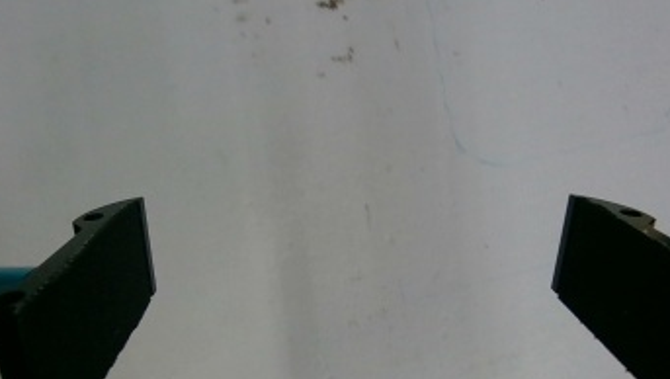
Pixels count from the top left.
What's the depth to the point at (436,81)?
The camera is 271mm from the point at (436,81).
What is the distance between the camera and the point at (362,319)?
267mm.
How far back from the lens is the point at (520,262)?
Around 288mm.
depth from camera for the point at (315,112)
The depth is 256mm.
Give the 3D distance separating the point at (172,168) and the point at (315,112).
Straight line: 90mm.
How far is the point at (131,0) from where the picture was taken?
The camera is 232mm from the point at (131,0).
